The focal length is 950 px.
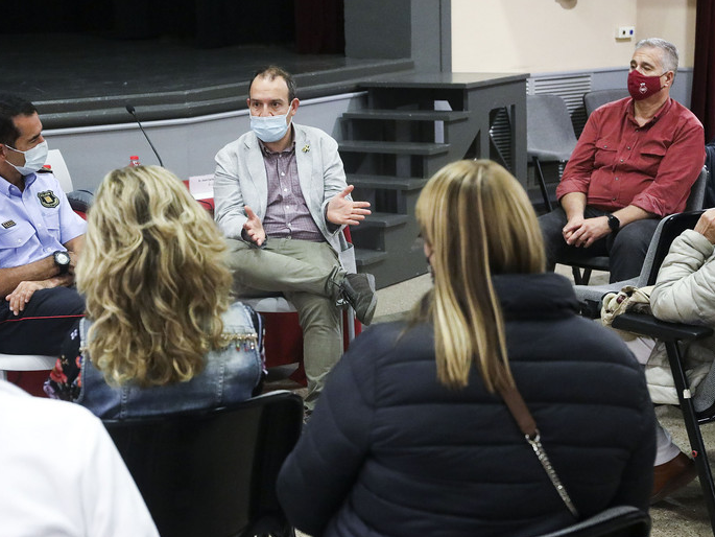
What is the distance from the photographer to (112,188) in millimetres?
1847

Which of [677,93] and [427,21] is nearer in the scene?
[427,21]

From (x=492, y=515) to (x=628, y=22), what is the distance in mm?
6785

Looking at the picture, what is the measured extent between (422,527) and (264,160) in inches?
90.9

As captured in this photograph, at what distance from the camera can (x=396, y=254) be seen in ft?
16.4

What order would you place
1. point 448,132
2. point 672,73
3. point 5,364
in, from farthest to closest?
point 448,132
point 672,73
point 5,364

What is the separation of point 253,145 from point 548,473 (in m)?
2.35

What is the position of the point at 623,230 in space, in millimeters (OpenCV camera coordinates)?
(971, -139, 3523)

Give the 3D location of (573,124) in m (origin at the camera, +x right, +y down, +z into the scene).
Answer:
(1.57, -1.05, 7.00)

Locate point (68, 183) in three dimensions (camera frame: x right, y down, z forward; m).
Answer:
(-1.23, -0.36, 4.00)

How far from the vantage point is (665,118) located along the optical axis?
12.1ft

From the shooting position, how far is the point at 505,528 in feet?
4.33

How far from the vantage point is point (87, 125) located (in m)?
4.50

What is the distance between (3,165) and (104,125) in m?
1.70

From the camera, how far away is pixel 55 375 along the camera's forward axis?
184 centimetres

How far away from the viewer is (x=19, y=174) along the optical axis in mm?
2917

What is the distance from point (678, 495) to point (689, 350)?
0.48 metres

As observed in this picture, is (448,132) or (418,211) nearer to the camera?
(418,211)

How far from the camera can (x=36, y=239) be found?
2.97 m

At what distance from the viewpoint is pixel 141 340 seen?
1.71 m

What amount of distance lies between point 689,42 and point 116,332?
654 centimetres

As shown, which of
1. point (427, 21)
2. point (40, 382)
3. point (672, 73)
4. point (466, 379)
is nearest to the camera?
point (466, 379)

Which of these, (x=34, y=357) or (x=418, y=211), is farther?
(x=34, y=357)
